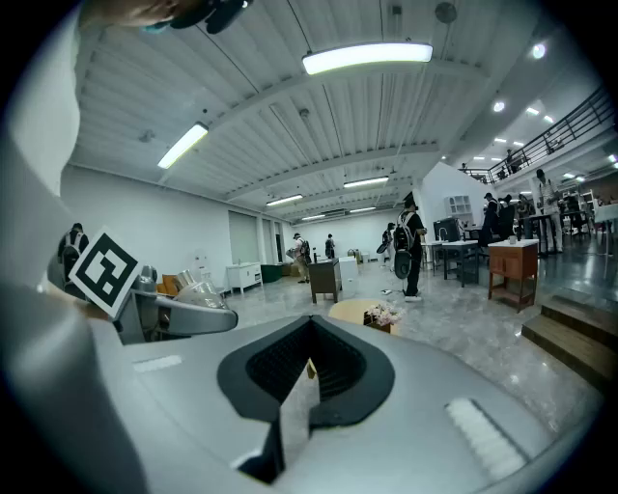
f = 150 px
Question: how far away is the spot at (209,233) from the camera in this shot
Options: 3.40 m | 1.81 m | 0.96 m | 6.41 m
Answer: 3.40 m

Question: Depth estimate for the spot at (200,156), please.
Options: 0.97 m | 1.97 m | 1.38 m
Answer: 1.97 m

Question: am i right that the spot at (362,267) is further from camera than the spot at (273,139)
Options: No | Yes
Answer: Yes

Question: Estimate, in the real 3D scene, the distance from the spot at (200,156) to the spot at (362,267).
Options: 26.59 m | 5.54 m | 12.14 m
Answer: 5.54 m

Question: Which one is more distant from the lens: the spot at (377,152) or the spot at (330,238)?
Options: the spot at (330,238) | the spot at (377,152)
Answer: the spot at (330,238)

